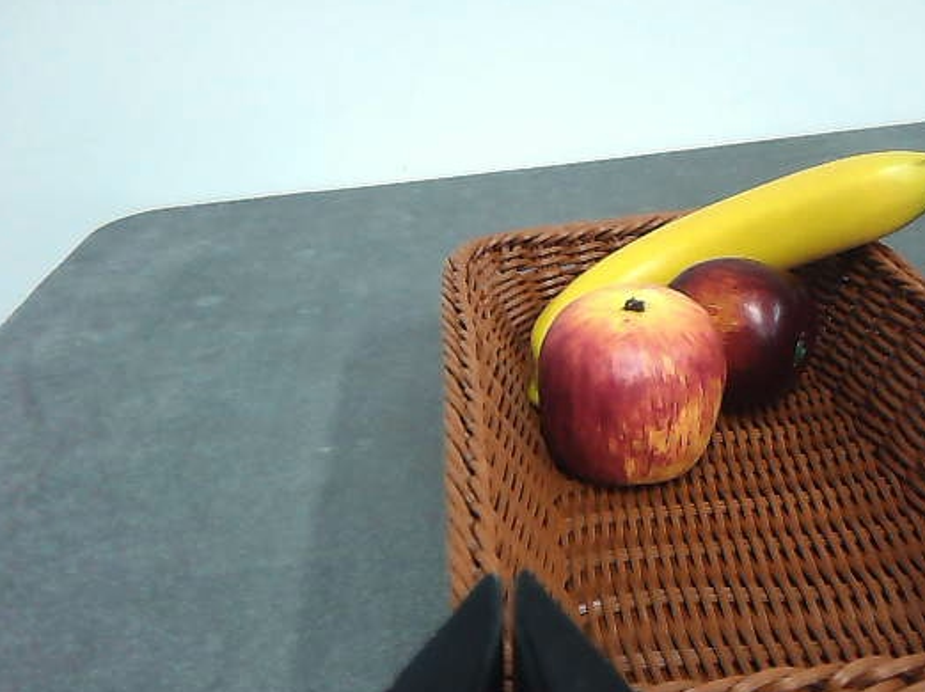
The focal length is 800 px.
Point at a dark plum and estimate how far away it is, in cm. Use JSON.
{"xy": [753, 323], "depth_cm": 31.8}
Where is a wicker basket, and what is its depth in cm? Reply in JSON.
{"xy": [513, 511], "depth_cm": 24.8}
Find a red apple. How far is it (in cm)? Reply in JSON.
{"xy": [632, 382], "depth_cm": 27.4}
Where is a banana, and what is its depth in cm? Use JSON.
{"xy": [762, 226], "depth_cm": 35.1}
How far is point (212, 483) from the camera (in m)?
0.35
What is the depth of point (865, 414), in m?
0.33
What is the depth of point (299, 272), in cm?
54.4
